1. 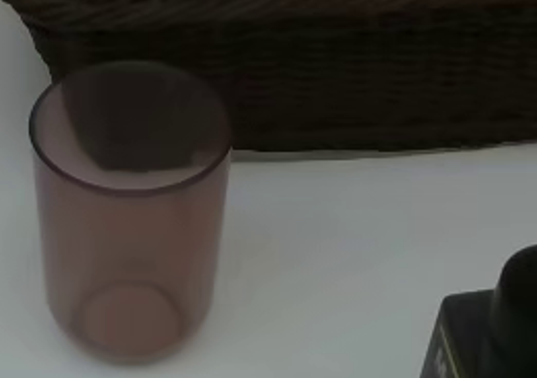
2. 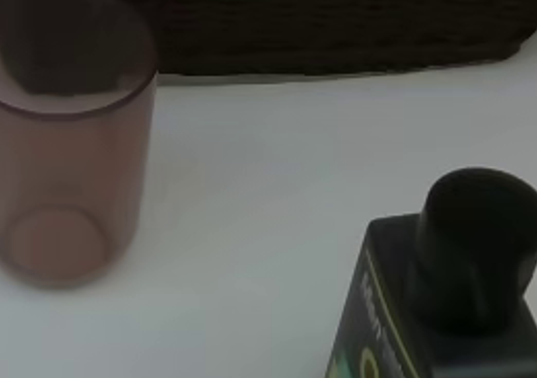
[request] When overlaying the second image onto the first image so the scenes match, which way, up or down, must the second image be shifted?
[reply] down
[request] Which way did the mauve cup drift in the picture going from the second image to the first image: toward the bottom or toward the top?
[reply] toward the bottom
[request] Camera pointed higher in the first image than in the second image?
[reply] yes
